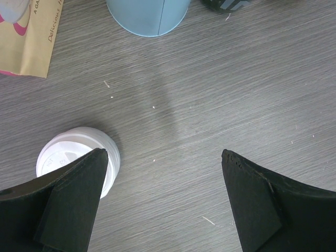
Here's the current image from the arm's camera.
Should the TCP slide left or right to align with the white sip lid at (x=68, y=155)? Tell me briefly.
The answer is left.
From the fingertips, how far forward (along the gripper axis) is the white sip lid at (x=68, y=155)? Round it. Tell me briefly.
About 4 cm, forward only.
